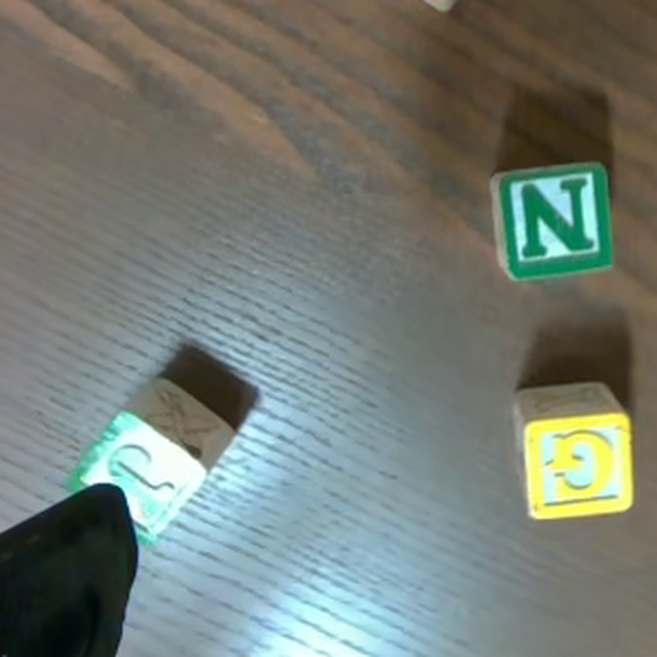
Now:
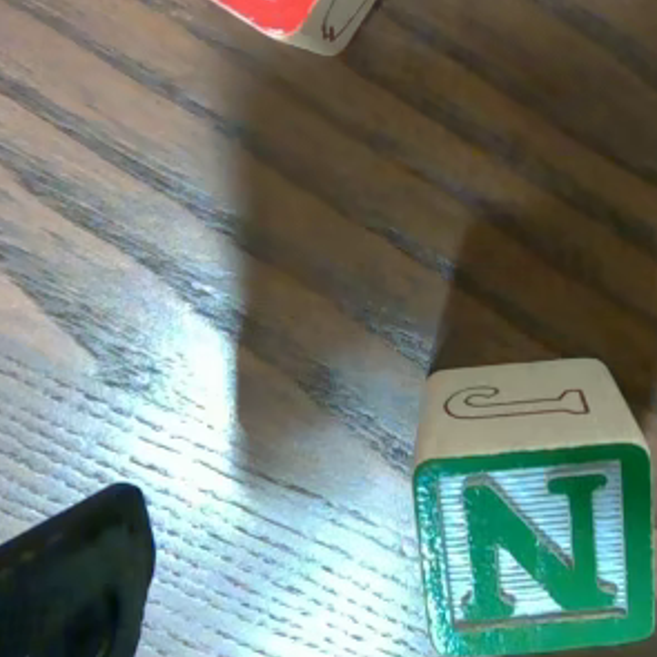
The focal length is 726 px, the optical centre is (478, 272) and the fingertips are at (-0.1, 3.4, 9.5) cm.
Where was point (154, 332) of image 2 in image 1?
[351, 158]
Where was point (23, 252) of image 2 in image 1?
[286, 115]
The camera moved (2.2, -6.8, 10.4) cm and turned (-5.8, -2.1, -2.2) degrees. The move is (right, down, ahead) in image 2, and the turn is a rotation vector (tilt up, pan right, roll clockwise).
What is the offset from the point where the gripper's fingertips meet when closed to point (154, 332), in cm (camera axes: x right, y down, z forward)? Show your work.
In image 1: (351, 158)
Lens distortion: small
Corrected for the turn = (351, 158) rotated by (5.8, 2.1, 2.2) degrees = (382, 78)
Disparity in y = 78 − 332 = -254 px
Pixels from centre = 78 − 272 = -194 px
Depth = (focal length × move down − pixels from centre × move ahead) ÷ disparity = (726 × (-6.8) − (-194) × 10.4) ÷ (-254) = (-4936.8 − (-2017.6)) ÷ (-254) = -2919.2 ÷ (-254) = 11.5 cm
Right of the camera = (x − centre x) × depth ÷ focal length = (154 − 478) × 11.5 ÷ 726 = -5.1 cm
Down from the camera = (y − centre y) × depth ÷ focal length = (332 − 272) × 11.5 ÷ 726 = 1.0 cm
From the fingertips = (right, down, depth) − fingertips = (-5.1, 1.0, 11.5) − (-0.1, 3.4, 9.5) = (-5.0, -2.4, 2.0) cm
Would the fingertips close on that exact spot? no
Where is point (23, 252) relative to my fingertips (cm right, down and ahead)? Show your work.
In image 1: (286, 115)
Lens distortion: small
Corrected for the turn = (286, 115) rotated by (5.8, 2.1, 2.2) degrees = (317, 31)
Disparity in x = 317 − 23 = 294 px
Pixels from centre = 317 − 478 = -161 px
Depth = (focal length × move right − pixels from centre × move ahead) ÷ disparity = (726 × 2.2 − (-161) × 10.4) ÷ 294 = (1597.2 − (-1674.4)) ÷ 294 = 3271.6 ÷ 294 = 11.1 cm
Right of the camera = (x − centre x) × depth ÷ focal length = (23 − 478) × 11.1 ÷ 726 = -7.0 cm
Down from the camera = (y − centre y) × depth ÷ focal length = (252 − 272) × 11.1 ÷ 726 = -0.3 cm
From the fingertips = (right, down, depth) − fingertips = (-7.0, -0.3, 11.1) − (-0.1, 3.4, 9.5) = (-6.9, -3.7, 1.6) cm
Would the fingertips close on that exact spot? no
